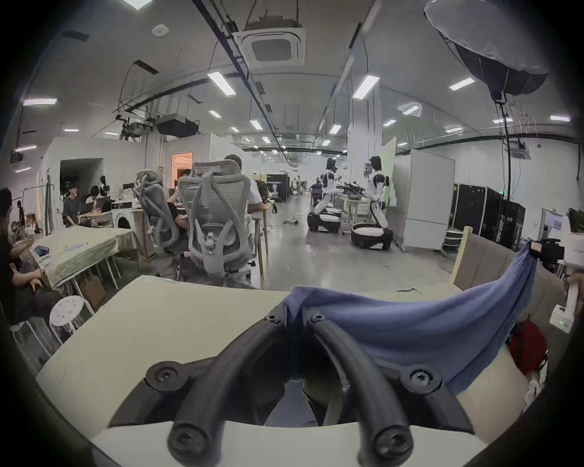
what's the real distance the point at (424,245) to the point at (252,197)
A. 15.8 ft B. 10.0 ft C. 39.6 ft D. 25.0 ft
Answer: B
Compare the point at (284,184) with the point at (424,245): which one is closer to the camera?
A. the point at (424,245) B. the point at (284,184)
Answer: A
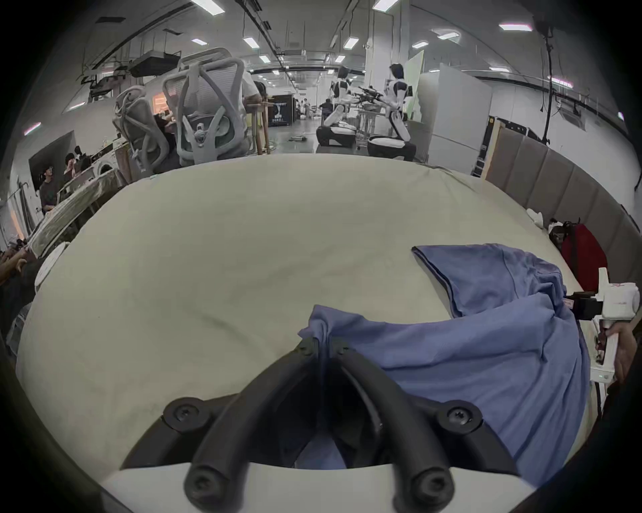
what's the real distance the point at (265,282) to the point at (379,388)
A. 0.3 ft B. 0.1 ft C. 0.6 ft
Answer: C
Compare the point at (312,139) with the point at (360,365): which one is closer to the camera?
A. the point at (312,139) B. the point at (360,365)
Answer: B
